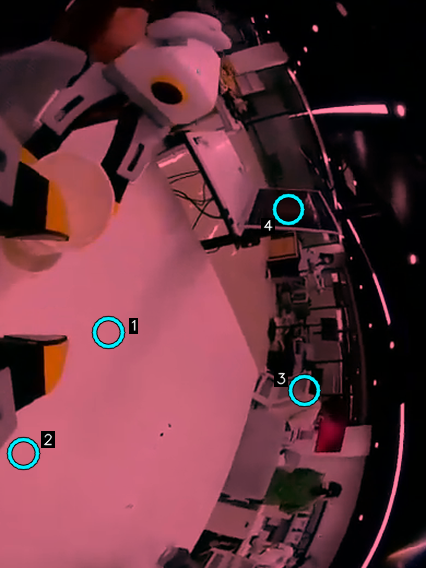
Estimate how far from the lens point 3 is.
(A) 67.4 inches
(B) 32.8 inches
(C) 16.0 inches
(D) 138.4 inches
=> A
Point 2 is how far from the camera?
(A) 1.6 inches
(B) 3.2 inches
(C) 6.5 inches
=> C
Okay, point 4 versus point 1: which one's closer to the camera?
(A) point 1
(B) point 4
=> A
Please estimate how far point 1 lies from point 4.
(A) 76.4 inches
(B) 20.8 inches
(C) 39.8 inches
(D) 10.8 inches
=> B
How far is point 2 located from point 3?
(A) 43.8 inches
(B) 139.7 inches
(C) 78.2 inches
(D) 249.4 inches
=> C
